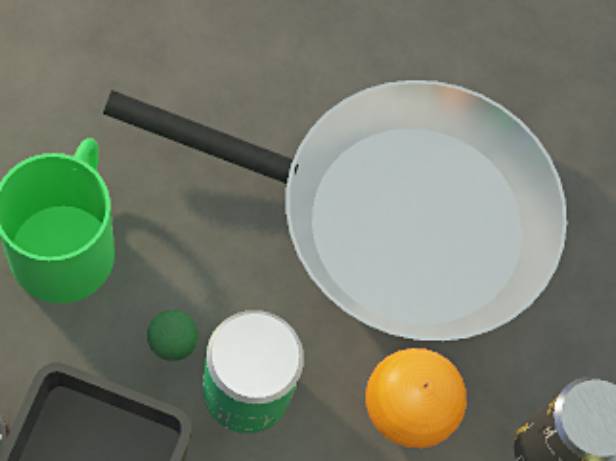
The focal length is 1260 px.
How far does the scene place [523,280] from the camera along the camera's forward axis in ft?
3.606

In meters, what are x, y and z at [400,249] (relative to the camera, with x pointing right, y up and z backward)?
(0.081, -0.017, -1.115)

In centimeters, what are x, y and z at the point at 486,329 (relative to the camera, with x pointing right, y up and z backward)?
(14.6, -8.2, -105.3)

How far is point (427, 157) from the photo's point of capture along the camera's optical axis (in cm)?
115.1

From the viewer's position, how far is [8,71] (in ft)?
3.751

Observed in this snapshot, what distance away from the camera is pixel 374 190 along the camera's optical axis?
3.720 ft

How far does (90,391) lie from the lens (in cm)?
101.7

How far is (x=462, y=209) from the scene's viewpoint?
3.727ft

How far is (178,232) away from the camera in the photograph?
3.619 feet

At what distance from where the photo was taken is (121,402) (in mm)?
1015

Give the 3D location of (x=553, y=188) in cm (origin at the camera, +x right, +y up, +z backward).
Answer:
(21.1, 3.6, -111.2)

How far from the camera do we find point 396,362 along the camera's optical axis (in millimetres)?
1014
